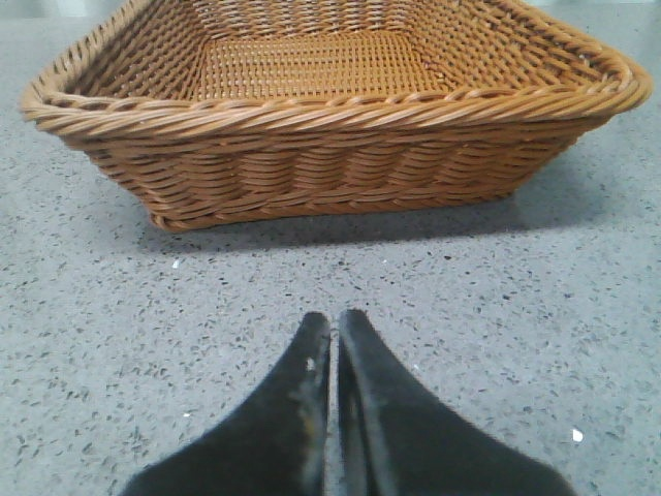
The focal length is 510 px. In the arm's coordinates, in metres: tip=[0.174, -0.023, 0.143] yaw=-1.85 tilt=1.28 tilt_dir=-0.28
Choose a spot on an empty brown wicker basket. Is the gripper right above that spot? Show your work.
Empty brown wicker basket: at (319, 134)
Spot straight below the gripper: (324, 464)
Gap right in the picture ≈ -0.005 m
Gap up in the picture ≈ 0.096 m
Picture right, in the arm's axes = (cos(yaw), sin(yaw)) = (cos(-1.85), sin(-1.85)) = (-0.276, -0.961)
Picture up, in the arm's axes = (-sin(yaw), cos(yaw)) = (0.961, -0.276)
Move = gap right × picture right + gap up × picture up = -0.005 × (-0.276, -0.961) + 0.096 × (0.961, -0.276) = (0.094, -0.022) m
New position = tip + move = (0.174, -0.023) + (0.094, -0.022) = (0.268, -0.045) m
Distance to move = √(0.094² + (-0.022)²) = 0.097 m
Lined up (within 0.02 m)? 0.097 ≥ 0.02, so no
